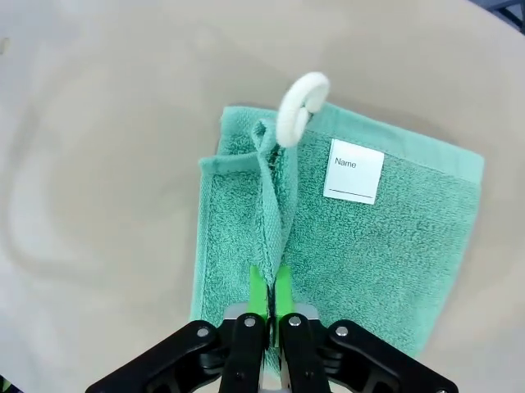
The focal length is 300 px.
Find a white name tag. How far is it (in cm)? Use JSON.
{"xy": [354, 171], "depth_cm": 16.5}
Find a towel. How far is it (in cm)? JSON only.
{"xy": [369, 246], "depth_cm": 16.4}
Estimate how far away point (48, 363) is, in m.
0.27
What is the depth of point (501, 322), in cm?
20.0
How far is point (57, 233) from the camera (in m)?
0.22
